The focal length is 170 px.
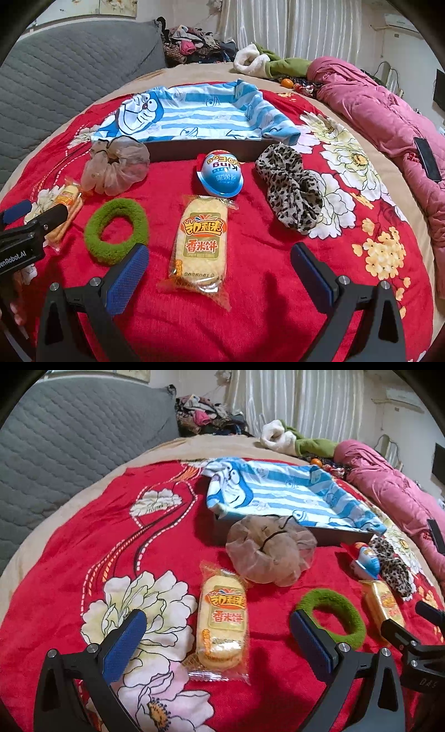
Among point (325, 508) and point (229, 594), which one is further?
point (325, 508)

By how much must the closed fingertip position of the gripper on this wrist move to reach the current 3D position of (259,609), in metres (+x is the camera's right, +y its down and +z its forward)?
(0.038, 0.013, 0.029)

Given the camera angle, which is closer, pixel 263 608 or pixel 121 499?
pixel 263 608

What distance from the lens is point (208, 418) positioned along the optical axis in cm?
127.9

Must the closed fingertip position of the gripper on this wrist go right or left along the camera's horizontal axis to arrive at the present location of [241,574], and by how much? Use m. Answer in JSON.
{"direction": "right", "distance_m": 0.021}

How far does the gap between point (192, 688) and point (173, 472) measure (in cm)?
46.8

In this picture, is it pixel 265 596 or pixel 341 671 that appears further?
pixel 265 596

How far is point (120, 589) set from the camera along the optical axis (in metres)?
0.166

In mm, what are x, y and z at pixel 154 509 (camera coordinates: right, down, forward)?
(-113, -88, 269)

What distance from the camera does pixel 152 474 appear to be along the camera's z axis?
41.5 centimetres

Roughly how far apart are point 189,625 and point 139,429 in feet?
3.618

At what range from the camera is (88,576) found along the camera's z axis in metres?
0.164

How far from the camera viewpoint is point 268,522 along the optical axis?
0.545 ft

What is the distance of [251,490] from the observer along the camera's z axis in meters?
0.356

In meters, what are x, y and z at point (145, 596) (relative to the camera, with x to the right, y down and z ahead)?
(-0.076, 0.037, 0.161)

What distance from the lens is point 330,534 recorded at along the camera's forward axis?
0.226m

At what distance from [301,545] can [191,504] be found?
0.654 ft

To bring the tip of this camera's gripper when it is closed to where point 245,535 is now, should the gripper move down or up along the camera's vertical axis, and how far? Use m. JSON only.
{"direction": "up", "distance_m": 0.061}

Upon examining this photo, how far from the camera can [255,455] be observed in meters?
0.686

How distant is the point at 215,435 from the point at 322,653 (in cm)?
165.4

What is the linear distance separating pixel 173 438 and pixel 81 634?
1576 mm

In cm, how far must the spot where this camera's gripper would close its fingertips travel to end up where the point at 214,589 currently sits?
1.8

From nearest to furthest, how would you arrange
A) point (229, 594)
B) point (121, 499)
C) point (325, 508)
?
point (229, 594)
point (121, 499)
point (325, 508)

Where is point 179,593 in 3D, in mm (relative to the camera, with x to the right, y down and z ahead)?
(-40, 33, 167)

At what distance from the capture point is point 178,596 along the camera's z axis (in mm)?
164

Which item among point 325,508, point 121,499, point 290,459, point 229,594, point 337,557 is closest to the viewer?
point 229,594

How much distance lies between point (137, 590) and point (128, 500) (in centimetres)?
19.3
